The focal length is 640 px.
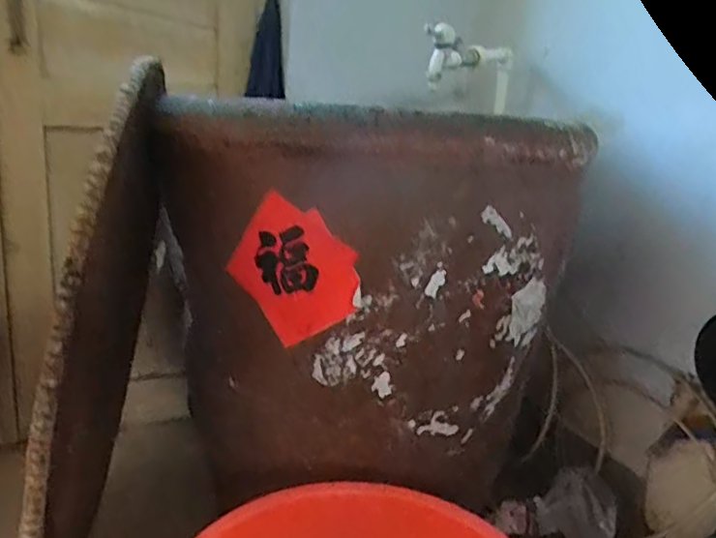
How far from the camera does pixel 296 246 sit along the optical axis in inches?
27.45

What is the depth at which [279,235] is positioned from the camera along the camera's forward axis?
27.46 inches

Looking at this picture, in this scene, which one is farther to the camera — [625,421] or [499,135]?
[625,421]

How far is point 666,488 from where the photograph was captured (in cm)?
97.2

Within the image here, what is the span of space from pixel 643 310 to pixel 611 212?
16.5cm

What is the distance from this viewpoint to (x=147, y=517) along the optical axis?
1.05 meters

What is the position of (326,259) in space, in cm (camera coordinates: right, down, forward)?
(-3.4, -1.0, 69.5)

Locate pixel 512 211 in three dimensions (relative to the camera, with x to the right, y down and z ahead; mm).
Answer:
(170, -64, 707)

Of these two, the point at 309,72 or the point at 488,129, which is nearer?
the point at 488,129

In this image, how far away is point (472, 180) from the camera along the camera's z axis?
2.197ft

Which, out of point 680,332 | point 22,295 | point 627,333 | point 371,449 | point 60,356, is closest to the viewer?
point 60,356

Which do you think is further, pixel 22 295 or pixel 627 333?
pixel 22 295

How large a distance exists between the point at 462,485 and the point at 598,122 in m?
0.58

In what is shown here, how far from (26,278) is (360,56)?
31.95 inches

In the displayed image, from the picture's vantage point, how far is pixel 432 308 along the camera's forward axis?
72.1cm

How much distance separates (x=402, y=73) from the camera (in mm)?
1474

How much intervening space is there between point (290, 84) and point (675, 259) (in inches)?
30.53

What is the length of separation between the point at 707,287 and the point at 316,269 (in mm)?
545

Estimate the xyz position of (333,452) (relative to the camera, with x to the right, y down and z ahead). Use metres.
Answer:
(-0.031, 0.231, 0.808)

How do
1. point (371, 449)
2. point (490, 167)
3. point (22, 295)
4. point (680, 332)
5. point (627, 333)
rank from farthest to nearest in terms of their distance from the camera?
point (22, 295), point (627, 333), point (680, 332), point (371, 449), point (490, 167)

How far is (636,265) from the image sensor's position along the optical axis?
1.02 meters

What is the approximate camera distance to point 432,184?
660 mm

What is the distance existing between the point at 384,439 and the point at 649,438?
1.511ft
